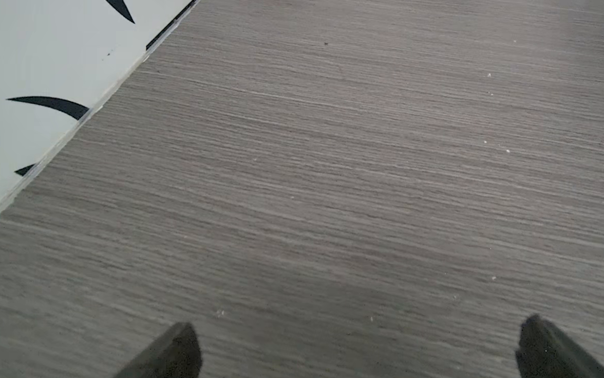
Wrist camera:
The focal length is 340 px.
**Question:** What's the distance between pixel column 4, row 112 and pixel column 321, row 243?
a) 264 mm
b) 575 mm
c) 121 mm
**Answer:** a

**Question:** Find the distance between pixel column 253, row 139 and pixel column 18, row 87.
a) 825 mm
b) 403 mm
c) 196 mm
d) 96 mm
**Answer:** c

**Question:** Checking: how far is pixel column 321, row 243 from my camera right now?
a) 191 mm
b) 91 mm
**Answer:** a

**Question:** Please compute the straight-line distance between pixel column 393, row 224 and pixel column 573, row 32.
a) 269 mm
b) 141 mm
**Answer:** a

**Question:** Which has the lower depth value, pixel column 253, row 139 or pixel column 308, row 335?
a) pixel column 308, row 335
b) pixel column 253, row 139
**Answer:** a

**Question:** How far does pixel column 18, row 87 lie from the point of view of this shot?
a) 413 mm
b) 293 mm
**Answer:** b

**Question:** How much deeper does pixel column 573, row 32 sit in the image than pixel column 393, row 224?
a) 135 mm
b) 54 mm
c) 212 mm
d) 85 mm
**Answer:** d

**Question:** Estimate the camera's range to pixel column 4, row 112.
a) 458 mm
b) 289 mm
c) 182 mm
**Answer:** b

